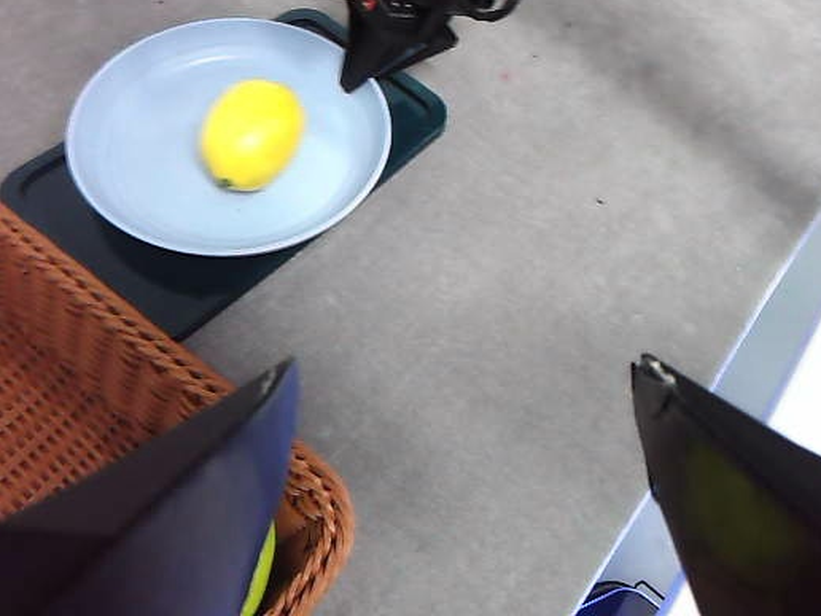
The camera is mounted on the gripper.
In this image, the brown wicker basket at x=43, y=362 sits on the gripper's left.
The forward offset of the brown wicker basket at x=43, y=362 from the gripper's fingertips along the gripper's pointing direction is 22.6 cm.
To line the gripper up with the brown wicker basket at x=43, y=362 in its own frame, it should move 22.7 cm left and 12.8 cm down.
